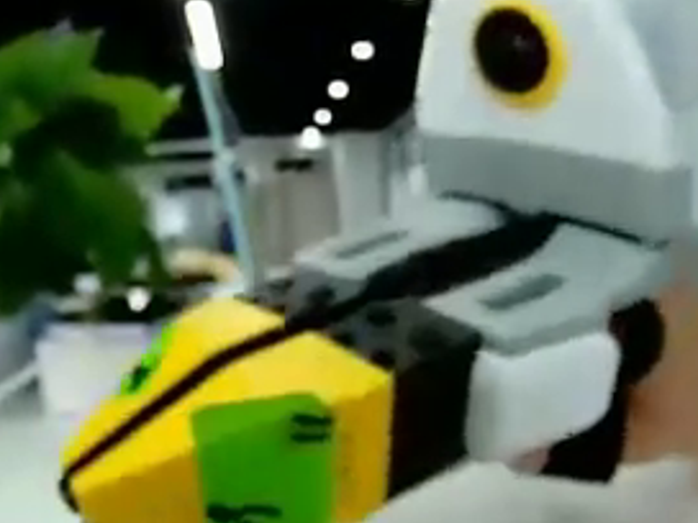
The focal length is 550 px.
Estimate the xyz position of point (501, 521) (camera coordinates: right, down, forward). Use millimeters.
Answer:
(64, 91, 188)

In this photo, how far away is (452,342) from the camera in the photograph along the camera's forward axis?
0.09m

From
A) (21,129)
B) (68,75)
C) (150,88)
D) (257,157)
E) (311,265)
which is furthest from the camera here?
(257,157)

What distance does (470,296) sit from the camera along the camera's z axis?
0.338 ft

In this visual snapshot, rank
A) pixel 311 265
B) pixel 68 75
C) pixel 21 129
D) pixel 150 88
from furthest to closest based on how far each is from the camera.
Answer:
pixel 150 88
pixel 68 75
pixel 21 129
pixel 311 265

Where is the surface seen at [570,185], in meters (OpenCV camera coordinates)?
(0.056, -0.020, 0.128)

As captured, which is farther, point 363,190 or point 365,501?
point 363,190

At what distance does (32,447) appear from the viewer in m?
0.23

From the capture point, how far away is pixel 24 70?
0.30 meters

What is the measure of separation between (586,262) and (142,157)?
355 millimetres

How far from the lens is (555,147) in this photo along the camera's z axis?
0.413 feet

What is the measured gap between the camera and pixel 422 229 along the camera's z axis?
0.14 meters

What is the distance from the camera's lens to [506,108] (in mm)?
133

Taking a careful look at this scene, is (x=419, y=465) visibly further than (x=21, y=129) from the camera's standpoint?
No

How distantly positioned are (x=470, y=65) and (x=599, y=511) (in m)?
0.17

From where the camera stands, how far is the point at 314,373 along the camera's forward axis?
7.8 centimetres

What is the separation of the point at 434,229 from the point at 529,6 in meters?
0.06

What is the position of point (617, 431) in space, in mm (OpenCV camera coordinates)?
(84, 43, 146)

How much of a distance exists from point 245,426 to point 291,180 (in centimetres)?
641.0

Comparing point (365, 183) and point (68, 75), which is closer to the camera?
point (68, 75)

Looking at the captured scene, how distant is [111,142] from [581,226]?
32.3 cm

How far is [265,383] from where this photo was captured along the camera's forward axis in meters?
0.08

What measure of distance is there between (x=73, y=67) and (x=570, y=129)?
317mm
